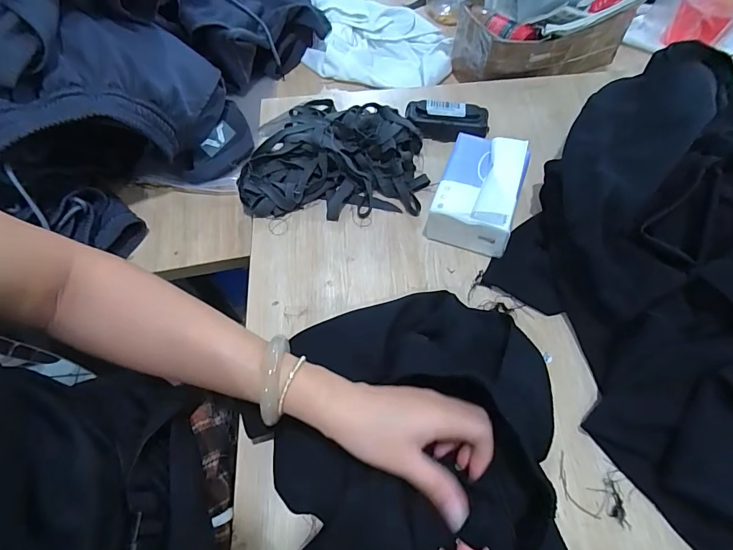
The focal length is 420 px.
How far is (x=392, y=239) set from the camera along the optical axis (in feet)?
1.580

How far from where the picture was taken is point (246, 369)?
314mm

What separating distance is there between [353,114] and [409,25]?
28.8 cm

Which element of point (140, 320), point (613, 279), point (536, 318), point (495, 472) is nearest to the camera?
point (140, 320)

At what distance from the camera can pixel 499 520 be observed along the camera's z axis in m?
0.328

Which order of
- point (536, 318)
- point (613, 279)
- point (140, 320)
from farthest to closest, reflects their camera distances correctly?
point (536, 318), point (613, 279), point (140, 320)

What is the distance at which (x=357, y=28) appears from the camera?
69.4cm

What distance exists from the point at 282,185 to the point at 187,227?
0.515ft

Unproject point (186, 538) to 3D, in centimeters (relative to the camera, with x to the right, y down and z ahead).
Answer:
(-13.0, 19.0, 30.1)

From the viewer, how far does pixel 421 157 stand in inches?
21.10

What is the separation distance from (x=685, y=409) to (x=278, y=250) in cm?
40.8

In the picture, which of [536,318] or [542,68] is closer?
[536,318]

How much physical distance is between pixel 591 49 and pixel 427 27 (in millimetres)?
259

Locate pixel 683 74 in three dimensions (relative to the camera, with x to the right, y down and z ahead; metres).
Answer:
(0.326, -0.206, 0.429)

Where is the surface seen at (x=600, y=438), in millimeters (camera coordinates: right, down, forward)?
(206, 144, 368)

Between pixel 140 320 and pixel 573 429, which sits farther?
pixel 573 429

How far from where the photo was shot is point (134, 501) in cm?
28.6

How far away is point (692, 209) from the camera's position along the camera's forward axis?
374mm

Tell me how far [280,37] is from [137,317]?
1.794 ft

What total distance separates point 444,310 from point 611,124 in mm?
274

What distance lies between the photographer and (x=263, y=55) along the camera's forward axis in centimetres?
65.7

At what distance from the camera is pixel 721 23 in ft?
1.986

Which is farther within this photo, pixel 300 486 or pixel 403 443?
pixel 300 486
